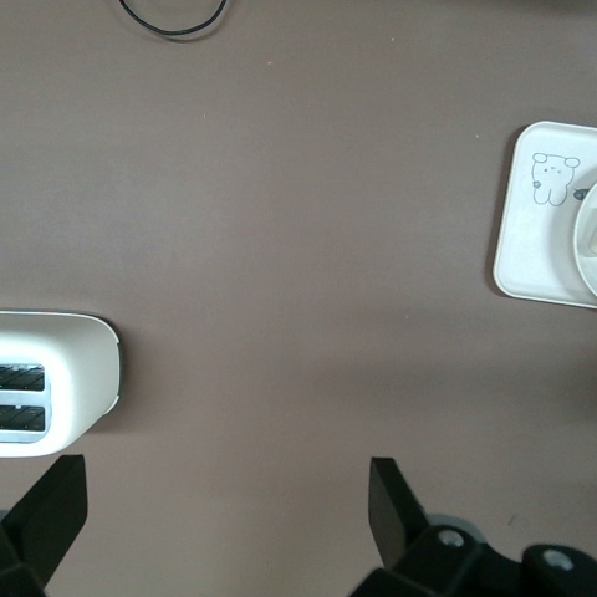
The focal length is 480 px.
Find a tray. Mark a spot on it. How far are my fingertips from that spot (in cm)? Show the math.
Where the fingertips would meet: pixel (227, 486), depth ≈ 16.4 cm
Tray: pixel (561, 158), depth ≈ 60.5 cm
Forward = object depth - fingertip depth = 60.5 - 16.4 = 44.1 cm
Right of the fingertips ≈ 39.5 cm
Down from the fingertips ≈ -24.6 cm
Straight-line distance = sqrt(forward^2 + right^2 + down^2) = sqrt(44.1^2 + 39.5^2 + (-24.6)^2) = 64.1 cm
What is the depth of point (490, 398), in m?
0.636
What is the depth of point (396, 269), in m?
0.622
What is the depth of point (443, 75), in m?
0.600
